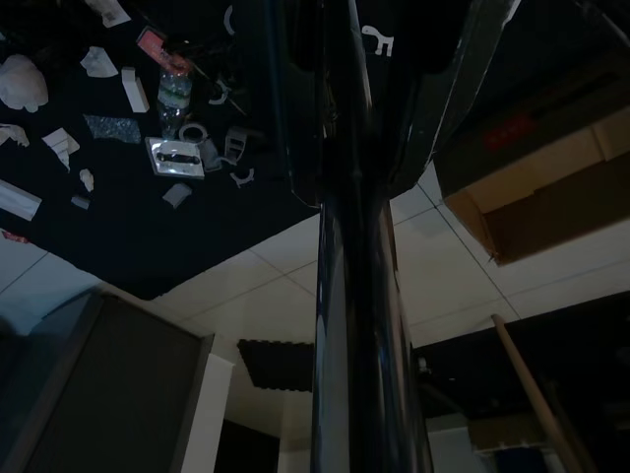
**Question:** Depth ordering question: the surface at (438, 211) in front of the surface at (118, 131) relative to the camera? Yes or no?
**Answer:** no

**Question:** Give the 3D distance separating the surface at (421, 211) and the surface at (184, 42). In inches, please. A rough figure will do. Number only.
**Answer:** 27

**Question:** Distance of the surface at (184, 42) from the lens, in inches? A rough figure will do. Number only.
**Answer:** 29

